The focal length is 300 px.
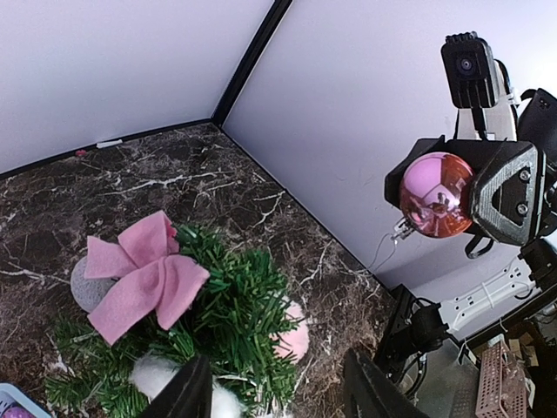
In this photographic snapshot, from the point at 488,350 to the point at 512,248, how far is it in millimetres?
393

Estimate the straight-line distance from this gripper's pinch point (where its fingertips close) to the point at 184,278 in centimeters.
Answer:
9.1

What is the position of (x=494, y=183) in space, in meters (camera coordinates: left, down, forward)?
(-0.114, -0.014, 0.122)

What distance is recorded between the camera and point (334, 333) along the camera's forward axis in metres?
0.540

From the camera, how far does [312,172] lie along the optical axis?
796mm

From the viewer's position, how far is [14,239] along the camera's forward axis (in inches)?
13.30

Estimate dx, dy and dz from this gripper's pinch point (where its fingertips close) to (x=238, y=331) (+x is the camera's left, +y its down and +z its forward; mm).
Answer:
(22, 17, 72)

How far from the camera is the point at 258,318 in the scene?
15.0 cm

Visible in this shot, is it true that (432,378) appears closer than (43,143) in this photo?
No

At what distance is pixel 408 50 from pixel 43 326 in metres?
0.836

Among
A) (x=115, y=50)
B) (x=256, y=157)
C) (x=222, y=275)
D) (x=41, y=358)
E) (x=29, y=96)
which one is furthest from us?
(x=256, y=157)

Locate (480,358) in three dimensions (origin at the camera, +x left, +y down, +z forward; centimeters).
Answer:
(-66.7, 47.1, 70.4)

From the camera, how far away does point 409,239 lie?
0.711 metres

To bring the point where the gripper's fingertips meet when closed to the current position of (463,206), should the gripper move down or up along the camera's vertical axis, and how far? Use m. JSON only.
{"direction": "up", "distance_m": 0.056}

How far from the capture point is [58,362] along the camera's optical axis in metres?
0.279

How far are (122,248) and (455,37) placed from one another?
0.279 meters

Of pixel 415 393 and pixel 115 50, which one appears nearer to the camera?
pixel 115 50

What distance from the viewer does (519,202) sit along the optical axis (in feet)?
0.459

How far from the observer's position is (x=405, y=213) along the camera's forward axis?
0.149 metres

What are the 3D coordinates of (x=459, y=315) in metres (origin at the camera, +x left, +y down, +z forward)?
(-0.350, 0.196, 0.456)

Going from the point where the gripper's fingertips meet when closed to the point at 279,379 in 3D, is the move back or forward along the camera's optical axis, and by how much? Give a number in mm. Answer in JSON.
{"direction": "forward", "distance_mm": 71}

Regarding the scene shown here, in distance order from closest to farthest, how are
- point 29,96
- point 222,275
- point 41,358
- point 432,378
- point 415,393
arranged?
point 222,275 → point 41,358 → point 29,96 → point 415,393 → point 432,378

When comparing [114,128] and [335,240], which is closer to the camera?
[114,128]

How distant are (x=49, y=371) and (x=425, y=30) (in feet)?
2.930

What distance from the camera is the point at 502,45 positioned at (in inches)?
16.86

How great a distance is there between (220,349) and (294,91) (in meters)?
0.704

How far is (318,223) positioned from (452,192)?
2.100 ft
